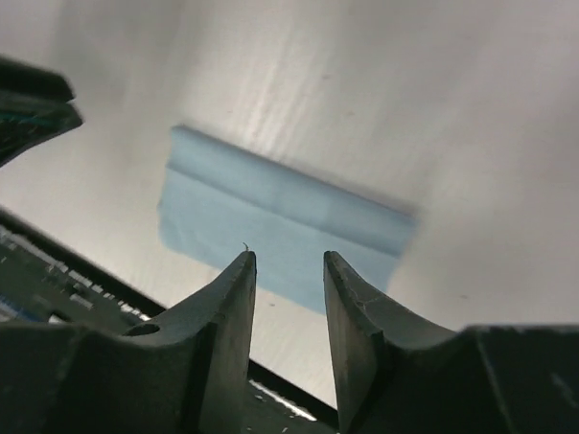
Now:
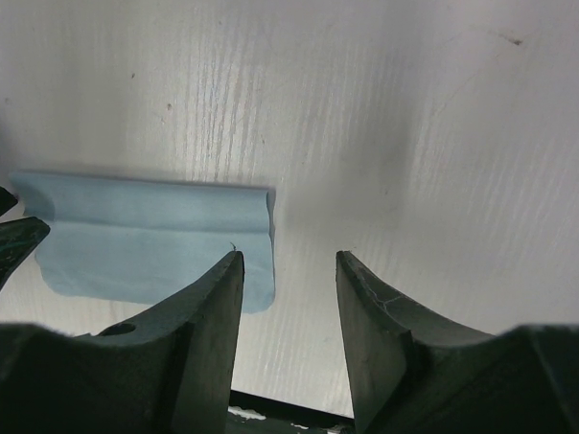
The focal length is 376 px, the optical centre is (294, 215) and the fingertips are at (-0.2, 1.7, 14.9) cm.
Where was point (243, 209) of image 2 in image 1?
[376, 226]
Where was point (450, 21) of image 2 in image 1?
out of view
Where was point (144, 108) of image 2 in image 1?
[324, 108]
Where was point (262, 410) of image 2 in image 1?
[312, 410]
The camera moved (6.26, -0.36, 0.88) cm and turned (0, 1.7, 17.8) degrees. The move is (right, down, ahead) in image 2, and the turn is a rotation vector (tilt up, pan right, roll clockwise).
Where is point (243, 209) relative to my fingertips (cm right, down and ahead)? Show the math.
In image 1: (376, 226)
Lens distortion: small
Without the rotation = (376, 226) rotated by (0, -1.7, -17.8) degrees = (364, 202)
Parallax in x = 364 - 243 = 121 px
Pixels from centre = 364 - 294 = 70 px
Depth = (focal length · move right - pixels from centre · move ahead) / parallax = (376 · 6.26 - 70 · 0.88) / 121 = (2353.76 - 61.6) / 121 = 2292.16 / 121 = 18.9 cm
Right of the camera = (x - centre x) · depth / focal length = (243 - 294) · 18.9 / 376 = -2.6 cm
Down from the camera = (y - centre y) · depth / focal length = (209 - 215) · 18.9 / 376 = -0.3 cm
From the fingertips = (right, down, depth) - fingertips = (-2.6, -0.3, 18.9) - (-0.2, 1.7, 14.9) = (-2.4, -2.0, 4.0) cm
If I closed now, would that point be between the fingertips? no
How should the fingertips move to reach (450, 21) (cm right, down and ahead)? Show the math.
In image 1: out of view, so can't triangulate
Depth ≈ 14.0 cm
Right of the camera = (x - centre x) · depth / focal length = (450 - 294) · 14.0 / 376 = 5.8 cm
Down from the camera = (y - centre y) · depth / focal length = (21 - 215) · 14.0 / 376 = -7.2 cm
From the fingertips = (right, down, depth) - fingertips = (5.8, -7.2, 14.0) - (-0.2, 1.7, 14.9) = (6.0, -8.9, -0.9) cm
If I closed now, would that point be between the fingertips? no
